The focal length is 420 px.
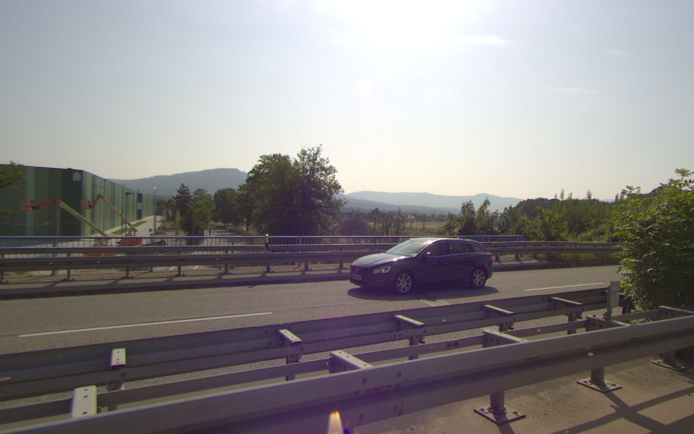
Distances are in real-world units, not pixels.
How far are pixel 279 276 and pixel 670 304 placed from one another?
9.98 metres

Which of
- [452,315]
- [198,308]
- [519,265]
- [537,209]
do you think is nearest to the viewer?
[452,315]

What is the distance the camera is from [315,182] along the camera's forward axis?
4849 centimetres

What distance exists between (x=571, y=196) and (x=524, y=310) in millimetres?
48422

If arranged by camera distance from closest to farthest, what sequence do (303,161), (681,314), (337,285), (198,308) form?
(681,314) → (198,308) → (337,285) → (303,161)

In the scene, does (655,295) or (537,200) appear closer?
(655,295)

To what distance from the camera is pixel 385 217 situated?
25451mm

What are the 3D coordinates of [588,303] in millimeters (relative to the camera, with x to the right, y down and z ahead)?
(3295, 1130, 5649)

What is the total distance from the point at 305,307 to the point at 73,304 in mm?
4836

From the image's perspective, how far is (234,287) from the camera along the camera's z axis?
37.8 feet

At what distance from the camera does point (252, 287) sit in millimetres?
11500

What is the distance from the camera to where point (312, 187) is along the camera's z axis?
49.4 metres

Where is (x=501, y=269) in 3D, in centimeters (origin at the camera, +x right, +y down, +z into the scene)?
(482, 156, 1302)

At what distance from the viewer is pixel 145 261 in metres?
11.8

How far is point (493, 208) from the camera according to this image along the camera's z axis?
28.1m

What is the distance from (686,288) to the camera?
5.29 m

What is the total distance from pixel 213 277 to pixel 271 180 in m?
36.1

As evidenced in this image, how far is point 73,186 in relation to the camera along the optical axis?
262ft

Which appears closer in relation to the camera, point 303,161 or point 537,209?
point 537,209

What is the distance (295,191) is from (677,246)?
42917mm

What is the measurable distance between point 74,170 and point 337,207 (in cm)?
5680

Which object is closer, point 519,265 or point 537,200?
point 519,265

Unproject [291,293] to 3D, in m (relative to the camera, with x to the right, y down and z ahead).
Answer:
(-1.37, 1.82, 10.46)
